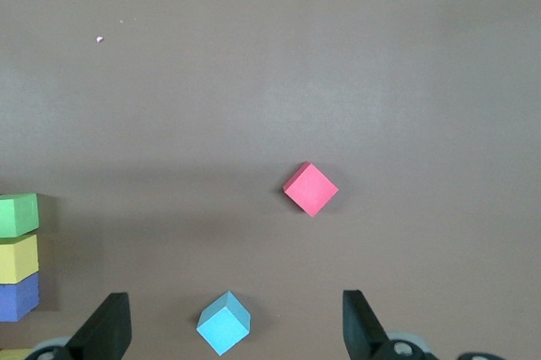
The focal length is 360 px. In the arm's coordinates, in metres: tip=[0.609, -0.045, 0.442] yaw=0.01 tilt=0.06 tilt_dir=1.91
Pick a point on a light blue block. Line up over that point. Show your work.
Light blue block: at (225, 322)
Going straight down, the gripper lands at: (257, 183)
Error right in the picture ≈ -0.051 m
Error up in the picture ≈ -0.210 m
Picture right, in the arm's axes = (cos(yaw), sin(yaw)) = (cos(0.01), sin(0.01)) = (1.000, 0.010)
Picture up, in the arm's axes = (-sin(yaw), cos(yaw)) = (-0.010, 1.000)
Move = error right · picture right + error up · picture up = -0.051 · (1.000, 0.010) + (-0.210) · (-0.010, 1.000) = (-0.049, -0.211) m
Target = tip + move = (0.609, -0.045) + (-0.049, -0.211) = (0.560, -0.256) m
Length of the move = √((-0.049)² + (-0.211)²) = 0.217 m
Lined up before the move (within 0.02 m)? 0.217 ≥ 0.02, so no
